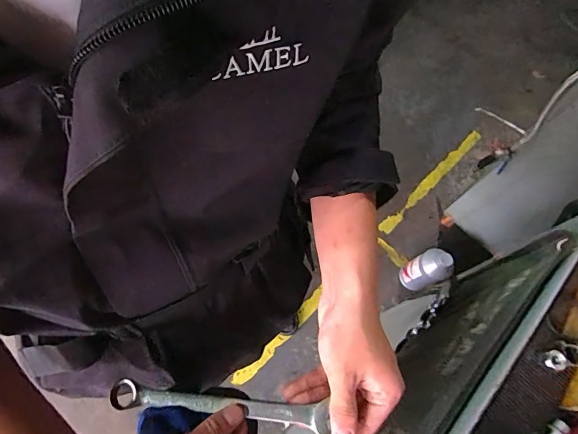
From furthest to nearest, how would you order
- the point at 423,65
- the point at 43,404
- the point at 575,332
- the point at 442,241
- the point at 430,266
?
the point at 423,65
the point at 442,241
the point at 430,266
the point at 575,332
the point at 43,404

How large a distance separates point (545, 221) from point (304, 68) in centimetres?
109.1

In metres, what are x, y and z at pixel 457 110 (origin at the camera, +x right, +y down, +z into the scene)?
(0.718, -0.460, 1.770)

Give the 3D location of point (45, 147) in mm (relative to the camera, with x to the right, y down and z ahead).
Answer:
(-104, -29, 158)

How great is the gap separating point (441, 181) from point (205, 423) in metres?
1.51

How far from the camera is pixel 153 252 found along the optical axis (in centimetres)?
27.1

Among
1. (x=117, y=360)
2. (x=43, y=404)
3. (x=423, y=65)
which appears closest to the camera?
(x=43, y=404)

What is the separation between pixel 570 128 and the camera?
3.068 feet

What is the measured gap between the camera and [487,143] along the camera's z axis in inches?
66.96

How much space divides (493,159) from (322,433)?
97.0cm

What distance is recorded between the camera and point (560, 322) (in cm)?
42.9

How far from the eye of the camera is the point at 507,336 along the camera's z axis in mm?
426

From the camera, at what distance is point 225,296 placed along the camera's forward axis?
15.10 inches

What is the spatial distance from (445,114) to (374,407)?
1.60 metres

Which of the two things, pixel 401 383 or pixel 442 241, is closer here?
pixel 401 383

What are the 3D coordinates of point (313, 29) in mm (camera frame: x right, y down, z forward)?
(12, -96, 202)

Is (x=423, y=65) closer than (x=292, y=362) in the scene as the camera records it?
No

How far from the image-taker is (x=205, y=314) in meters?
0.38

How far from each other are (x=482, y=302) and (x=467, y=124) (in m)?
1.43

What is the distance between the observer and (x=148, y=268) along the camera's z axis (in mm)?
274

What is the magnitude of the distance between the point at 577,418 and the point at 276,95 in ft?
1.35

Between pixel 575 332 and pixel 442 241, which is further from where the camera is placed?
pixel 442 241

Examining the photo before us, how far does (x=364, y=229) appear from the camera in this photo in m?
0.36
